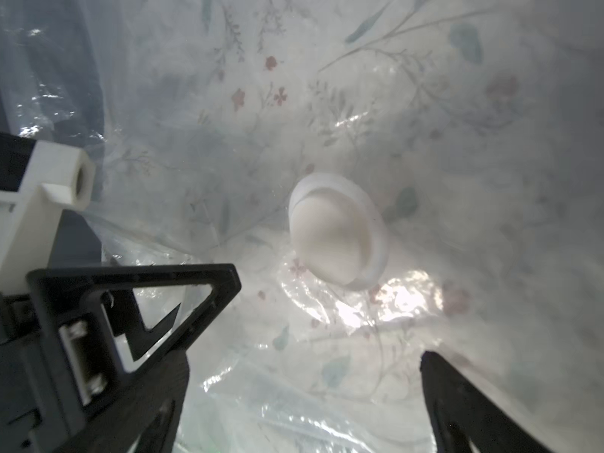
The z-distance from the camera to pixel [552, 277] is 10.3 cm.
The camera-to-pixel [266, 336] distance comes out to 19.6 cm.
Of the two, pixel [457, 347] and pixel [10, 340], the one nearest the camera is pixel [10, 340].
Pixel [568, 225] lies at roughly 10.0 cm from the camera.
